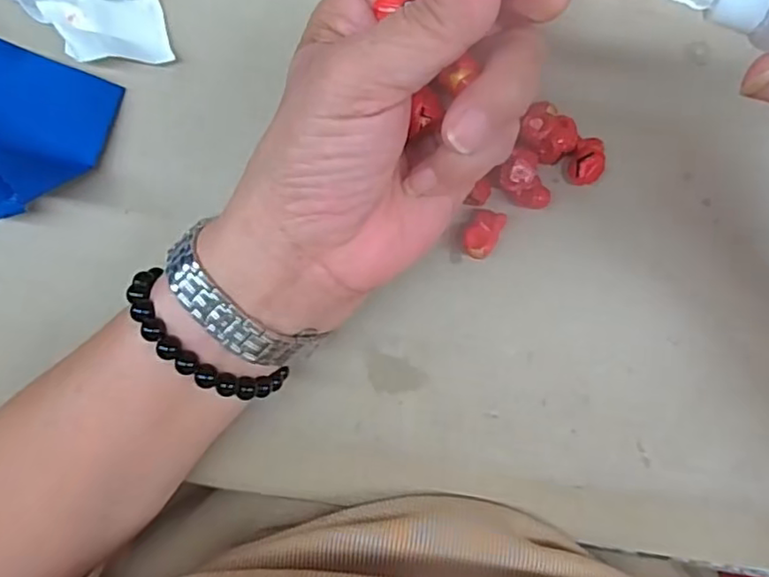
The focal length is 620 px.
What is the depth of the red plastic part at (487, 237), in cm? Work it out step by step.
Edges: (491, 211), (471, 258)
Real span ≈ 2.2 cm
Apparent span = sqrt((491 - 471)^2 + (258 - 211)^2) = 51 px
Depth = focal length * real span / apparent span = 620 * 2.2 / 51 = 26.7 cm
